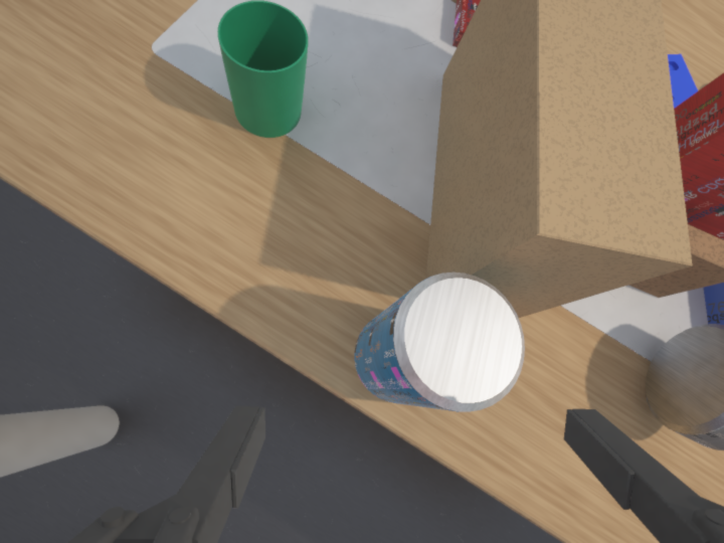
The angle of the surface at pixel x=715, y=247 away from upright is 90°.
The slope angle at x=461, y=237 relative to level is 90°.
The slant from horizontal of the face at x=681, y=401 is 90°.
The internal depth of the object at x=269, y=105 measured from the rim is 0.070 meters.
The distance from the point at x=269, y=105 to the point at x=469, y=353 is 0.223 meters.
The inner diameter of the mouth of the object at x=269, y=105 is 0.056 meters.
